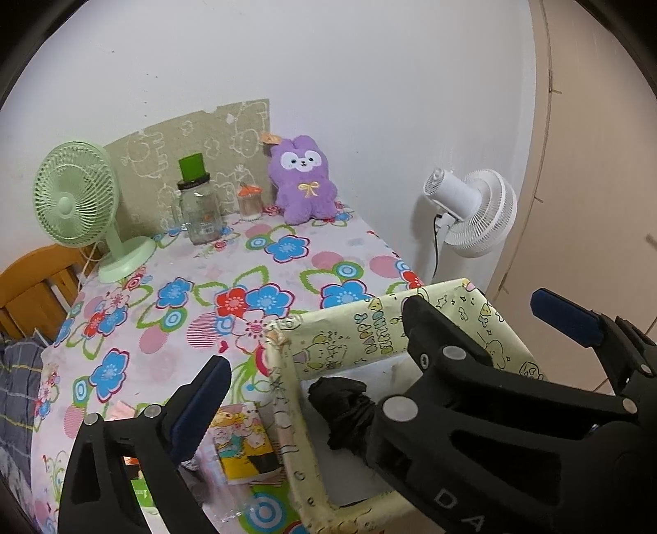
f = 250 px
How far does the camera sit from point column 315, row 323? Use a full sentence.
From where the picture was taken, point column 315, row 323 is about 0.195 m away.
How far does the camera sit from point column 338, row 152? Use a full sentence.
From where the picture was taken, point column 338, row 152 is about 0.604 m away.
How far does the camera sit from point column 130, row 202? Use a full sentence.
From where the picture was taken, point column 130, row 202 is about 0.472 m away.
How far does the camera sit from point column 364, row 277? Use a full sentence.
From where the picture was taken, point column 364, row 277 is about 0.389 m away.
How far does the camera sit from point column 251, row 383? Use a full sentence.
From where the picture was taken, point column 251, row 383 is about 0.253 m away.
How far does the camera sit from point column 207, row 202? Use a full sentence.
From where the picture was taken, point column 207, row 202 is about 0.444 m away.
